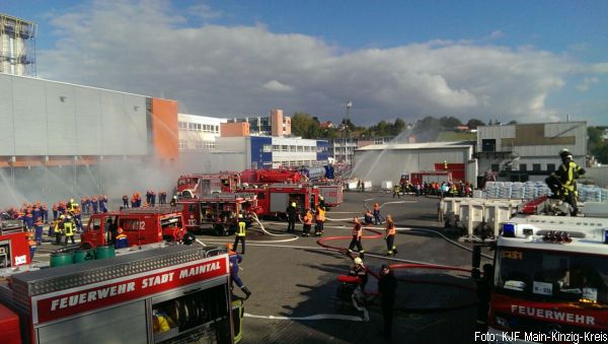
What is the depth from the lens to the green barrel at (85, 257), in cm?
634.0
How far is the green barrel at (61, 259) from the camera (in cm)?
602.9
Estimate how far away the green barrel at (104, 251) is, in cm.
623.4
